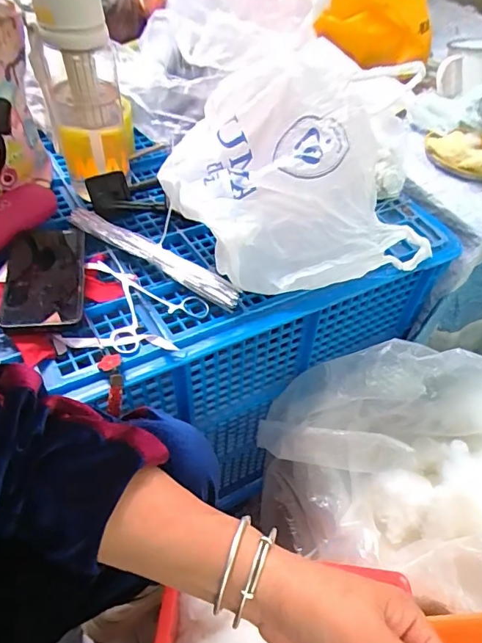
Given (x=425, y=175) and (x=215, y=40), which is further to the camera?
(x=425, y=175)

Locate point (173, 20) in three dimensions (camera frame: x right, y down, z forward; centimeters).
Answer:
(-8.3, -36.7, 64.8)

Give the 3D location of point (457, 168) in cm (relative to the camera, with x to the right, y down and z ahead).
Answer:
(32.4, -22.1, 71.9)

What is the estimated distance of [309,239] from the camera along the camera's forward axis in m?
0.537

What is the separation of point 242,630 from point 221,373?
0.275 meters

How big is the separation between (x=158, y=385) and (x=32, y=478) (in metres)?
0.197

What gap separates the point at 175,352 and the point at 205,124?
28.3 centimetres

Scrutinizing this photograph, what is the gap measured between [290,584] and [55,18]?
59.6 centimetres

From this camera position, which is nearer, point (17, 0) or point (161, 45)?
point (17, 0)

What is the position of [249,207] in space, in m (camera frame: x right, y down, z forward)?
(0.010, -0.119, 0.526)

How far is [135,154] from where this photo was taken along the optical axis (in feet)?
2.393

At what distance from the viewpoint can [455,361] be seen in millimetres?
561

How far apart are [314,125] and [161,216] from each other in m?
0.227

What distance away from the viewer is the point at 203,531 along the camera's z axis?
0.278 m

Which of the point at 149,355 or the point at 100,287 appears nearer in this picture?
the point at 149,355

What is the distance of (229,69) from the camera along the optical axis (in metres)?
0.594

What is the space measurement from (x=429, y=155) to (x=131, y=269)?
1.594 ft

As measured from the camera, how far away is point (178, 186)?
52.2 cm

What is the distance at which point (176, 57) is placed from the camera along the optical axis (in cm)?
71.1

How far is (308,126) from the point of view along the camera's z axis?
0.503 m

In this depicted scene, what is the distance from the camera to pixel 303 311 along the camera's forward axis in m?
0.520

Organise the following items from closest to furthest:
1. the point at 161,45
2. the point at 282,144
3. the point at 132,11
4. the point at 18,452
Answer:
1. the point at 18,452
2. the point at 282,144
3. the point at 161,45
4. the point at 132,11

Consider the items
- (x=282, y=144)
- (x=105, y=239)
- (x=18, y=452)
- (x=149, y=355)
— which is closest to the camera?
(x=18, y=452)
